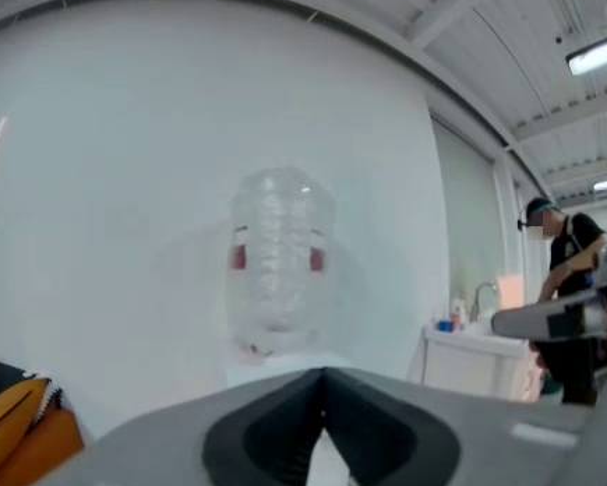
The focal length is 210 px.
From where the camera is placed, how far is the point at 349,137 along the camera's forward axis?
1022mm

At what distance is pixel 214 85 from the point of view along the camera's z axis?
810mm

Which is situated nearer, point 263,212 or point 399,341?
point 263,212

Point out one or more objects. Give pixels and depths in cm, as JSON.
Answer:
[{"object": "bottle", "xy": [278, 260], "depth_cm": 49.1}]

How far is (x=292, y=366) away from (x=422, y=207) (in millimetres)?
1132

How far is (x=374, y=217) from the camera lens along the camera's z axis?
993 mm

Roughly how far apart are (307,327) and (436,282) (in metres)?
0.95

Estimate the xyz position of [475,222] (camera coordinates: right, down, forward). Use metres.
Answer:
(1.562, -0.223, 1.598)

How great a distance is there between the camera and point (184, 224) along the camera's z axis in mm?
689

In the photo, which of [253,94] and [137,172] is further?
[253,94]

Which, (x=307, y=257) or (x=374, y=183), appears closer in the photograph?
(x=307, y=257)

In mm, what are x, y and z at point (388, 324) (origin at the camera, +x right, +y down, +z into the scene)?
(413, 392, 922)

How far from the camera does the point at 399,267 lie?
1.00m

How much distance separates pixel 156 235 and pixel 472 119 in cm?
276.0

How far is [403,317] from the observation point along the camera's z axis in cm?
96.4

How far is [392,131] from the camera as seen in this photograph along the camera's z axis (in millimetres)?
1164

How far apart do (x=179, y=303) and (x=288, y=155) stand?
71.2 cm

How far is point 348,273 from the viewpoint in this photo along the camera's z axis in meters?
0.89
